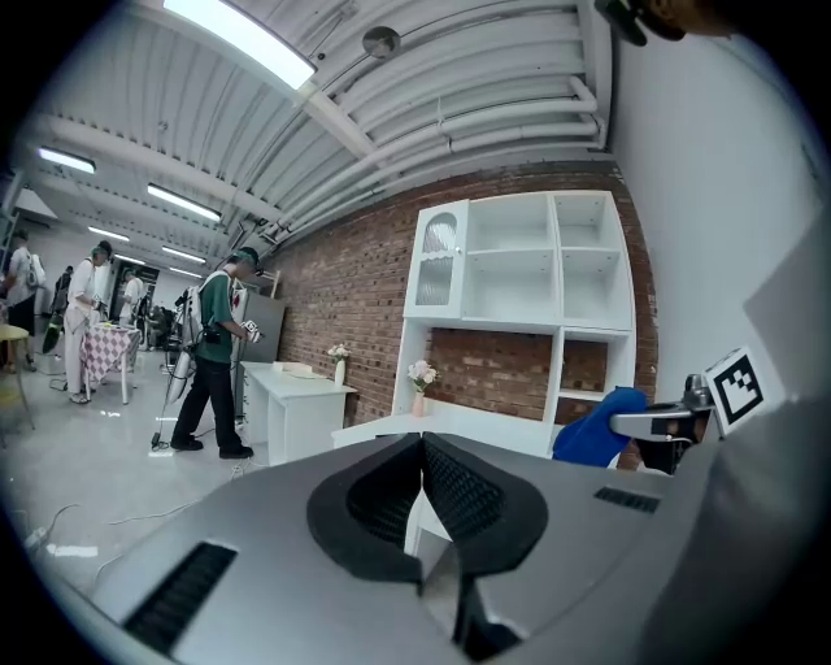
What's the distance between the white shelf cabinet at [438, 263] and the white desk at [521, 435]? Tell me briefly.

93.1 cm

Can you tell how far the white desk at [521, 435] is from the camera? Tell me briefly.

Estimated at 82.2 cm.

